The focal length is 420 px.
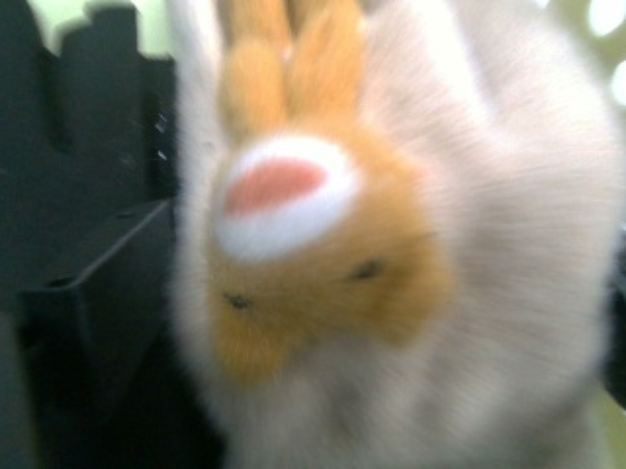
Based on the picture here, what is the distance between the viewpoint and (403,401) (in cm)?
7.7

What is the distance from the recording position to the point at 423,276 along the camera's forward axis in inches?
3.11

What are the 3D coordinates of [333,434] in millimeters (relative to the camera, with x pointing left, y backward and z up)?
(-4, -77, -37)

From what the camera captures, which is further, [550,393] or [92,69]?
[92,69]

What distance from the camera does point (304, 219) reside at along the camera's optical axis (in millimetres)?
79

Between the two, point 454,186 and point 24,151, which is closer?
point 454,186

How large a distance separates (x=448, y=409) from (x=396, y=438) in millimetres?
11

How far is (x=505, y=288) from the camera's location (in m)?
0.078

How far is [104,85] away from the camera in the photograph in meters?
0.122

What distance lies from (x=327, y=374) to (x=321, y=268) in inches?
0.81

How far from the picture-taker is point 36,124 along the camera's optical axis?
10.7cm

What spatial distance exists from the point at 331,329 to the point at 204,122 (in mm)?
52

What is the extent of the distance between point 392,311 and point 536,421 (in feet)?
0.108

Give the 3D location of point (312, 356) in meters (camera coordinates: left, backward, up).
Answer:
(0.000, -0.082, -0.024)

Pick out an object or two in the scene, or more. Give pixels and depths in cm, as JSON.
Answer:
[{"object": "furry glove", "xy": [370, 256], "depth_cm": 7.8}]

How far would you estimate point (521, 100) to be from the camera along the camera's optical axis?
85mm

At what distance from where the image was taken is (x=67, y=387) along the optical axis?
0.232ft
